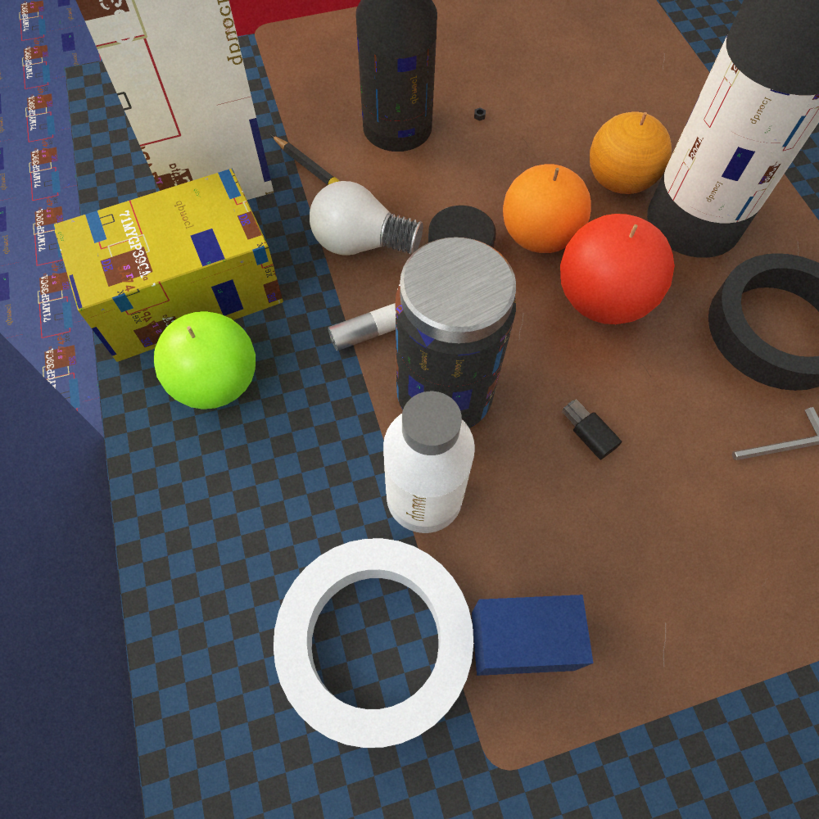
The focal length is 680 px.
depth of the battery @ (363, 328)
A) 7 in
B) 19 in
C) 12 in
B) 19 in
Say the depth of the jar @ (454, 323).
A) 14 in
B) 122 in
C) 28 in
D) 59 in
A) 14 in
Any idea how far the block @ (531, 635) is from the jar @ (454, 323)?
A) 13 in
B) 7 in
B) 7 in
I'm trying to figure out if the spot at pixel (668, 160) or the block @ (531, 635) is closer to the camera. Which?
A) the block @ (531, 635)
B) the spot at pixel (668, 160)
A) the block @ (531, 635)
